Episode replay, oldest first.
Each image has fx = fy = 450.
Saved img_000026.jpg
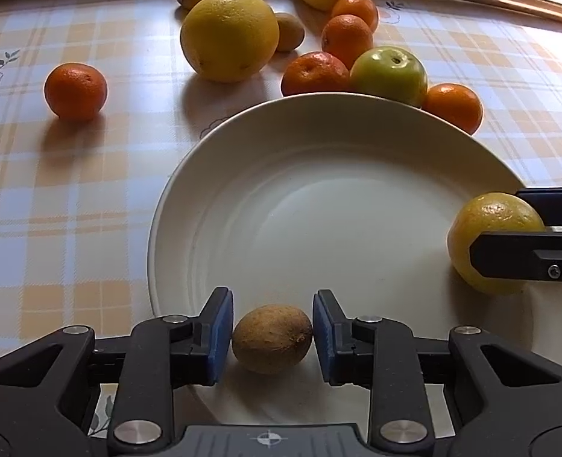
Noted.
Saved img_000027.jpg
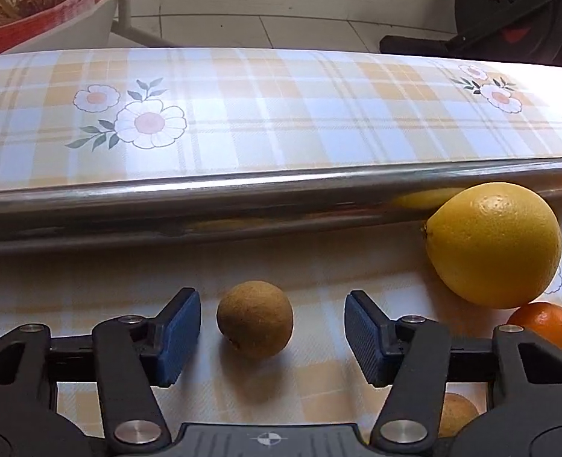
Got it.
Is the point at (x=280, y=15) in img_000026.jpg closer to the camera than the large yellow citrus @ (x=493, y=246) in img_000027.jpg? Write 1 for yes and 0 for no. 0
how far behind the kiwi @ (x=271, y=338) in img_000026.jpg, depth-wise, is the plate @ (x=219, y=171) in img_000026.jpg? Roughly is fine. 64 mm
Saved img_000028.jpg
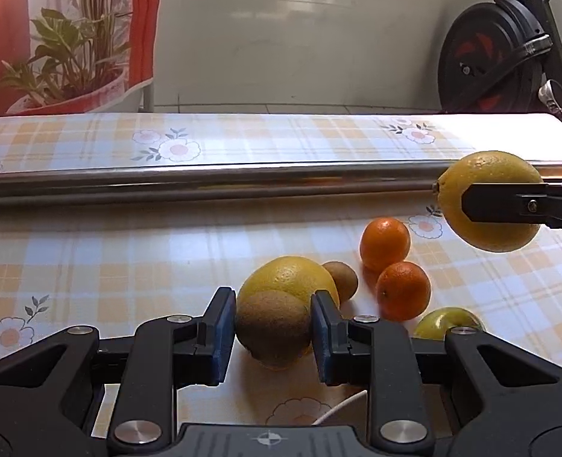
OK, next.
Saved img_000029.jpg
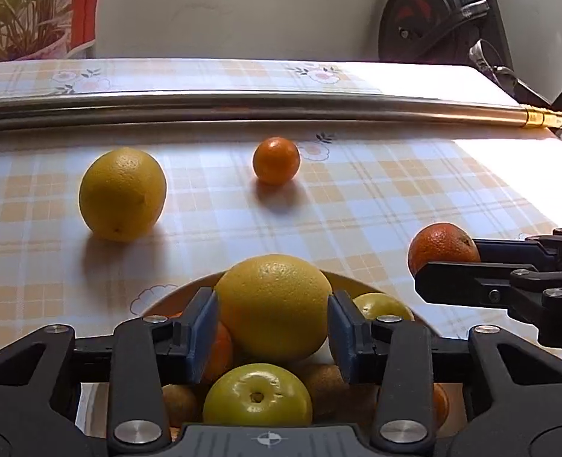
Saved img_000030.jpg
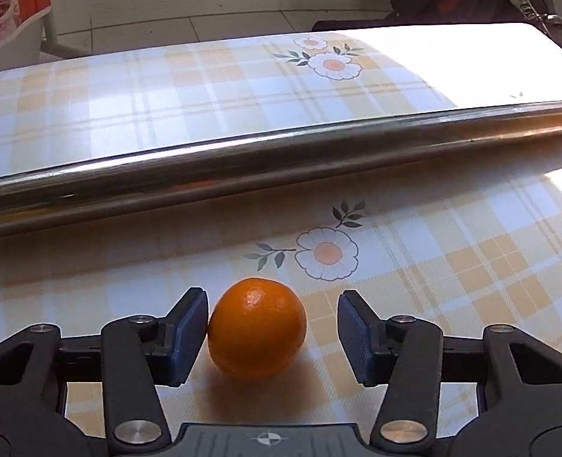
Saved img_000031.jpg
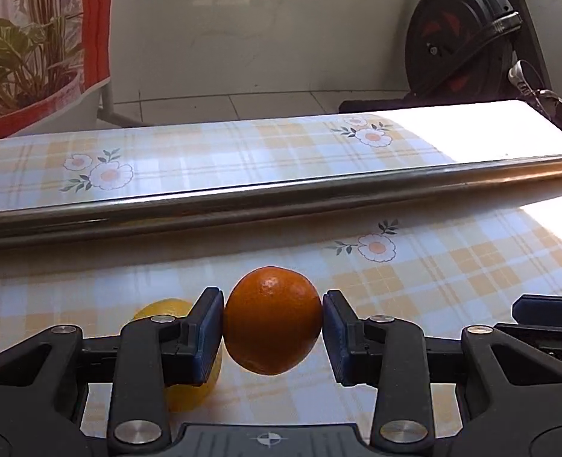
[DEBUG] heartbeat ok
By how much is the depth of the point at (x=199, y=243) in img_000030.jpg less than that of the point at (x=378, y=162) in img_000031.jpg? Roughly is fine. 226 mm
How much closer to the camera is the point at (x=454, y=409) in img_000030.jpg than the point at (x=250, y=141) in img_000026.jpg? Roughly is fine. 44 mm
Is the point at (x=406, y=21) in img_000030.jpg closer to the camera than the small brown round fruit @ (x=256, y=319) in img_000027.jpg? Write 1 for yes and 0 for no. 0
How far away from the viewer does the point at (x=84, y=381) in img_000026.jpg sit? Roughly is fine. 82 mm
